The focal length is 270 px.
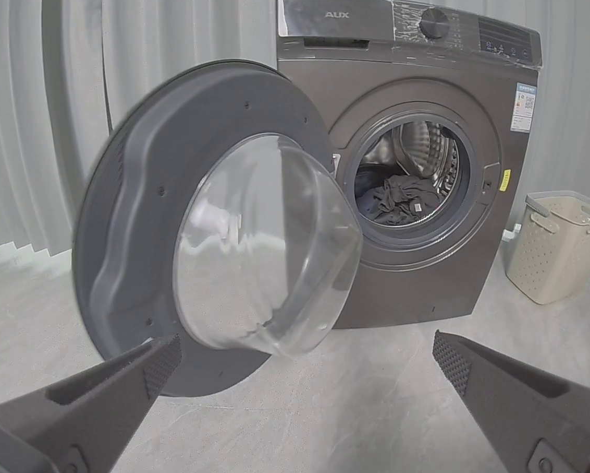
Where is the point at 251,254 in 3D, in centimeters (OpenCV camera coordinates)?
(-4.5, 1.9, 28.0)

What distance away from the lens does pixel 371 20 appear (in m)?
0.383

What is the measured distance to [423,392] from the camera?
24.17 inches

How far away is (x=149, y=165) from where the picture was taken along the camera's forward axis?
0.195 m

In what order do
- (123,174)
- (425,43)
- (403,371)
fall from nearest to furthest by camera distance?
(123,174) → (425,43) → (403,371)

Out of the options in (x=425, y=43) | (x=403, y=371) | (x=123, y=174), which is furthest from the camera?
(x=403, y=371)

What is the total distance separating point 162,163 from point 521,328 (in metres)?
1.081

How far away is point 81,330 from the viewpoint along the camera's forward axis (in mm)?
773

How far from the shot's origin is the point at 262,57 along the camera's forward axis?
0.832m

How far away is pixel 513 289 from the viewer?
0.886 m

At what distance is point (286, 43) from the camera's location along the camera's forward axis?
413 mm

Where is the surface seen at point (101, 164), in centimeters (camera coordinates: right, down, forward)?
(-15.4, -5.3, 18.2)

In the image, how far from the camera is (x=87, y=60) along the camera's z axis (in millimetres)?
731

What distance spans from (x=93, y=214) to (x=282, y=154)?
0.212m

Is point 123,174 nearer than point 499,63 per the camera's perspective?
Yes

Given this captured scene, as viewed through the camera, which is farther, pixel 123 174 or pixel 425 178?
pixel 425 178

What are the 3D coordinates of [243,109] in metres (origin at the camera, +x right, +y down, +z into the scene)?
(-0.054, -0.131, 0.260)

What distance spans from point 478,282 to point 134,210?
865mm

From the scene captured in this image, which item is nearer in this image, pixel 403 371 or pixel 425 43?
pixel 425 43

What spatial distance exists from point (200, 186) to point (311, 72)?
344mm

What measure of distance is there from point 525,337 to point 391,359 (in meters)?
0.475

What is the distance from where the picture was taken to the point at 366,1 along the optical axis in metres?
0.370

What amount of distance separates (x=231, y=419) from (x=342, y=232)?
0.535 m
